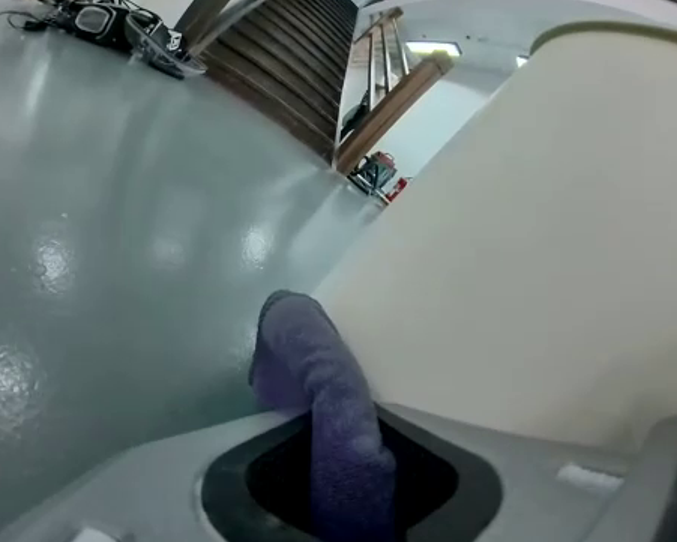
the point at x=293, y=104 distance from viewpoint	1.57 m.
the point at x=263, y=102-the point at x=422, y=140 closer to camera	The point at x=263, y=102.
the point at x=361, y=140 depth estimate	1.64 m.
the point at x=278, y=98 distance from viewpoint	1.39 m.
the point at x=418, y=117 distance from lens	3.10 m.
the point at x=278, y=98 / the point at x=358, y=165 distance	1.09 m.
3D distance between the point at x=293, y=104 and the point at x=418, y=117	2.46 m.
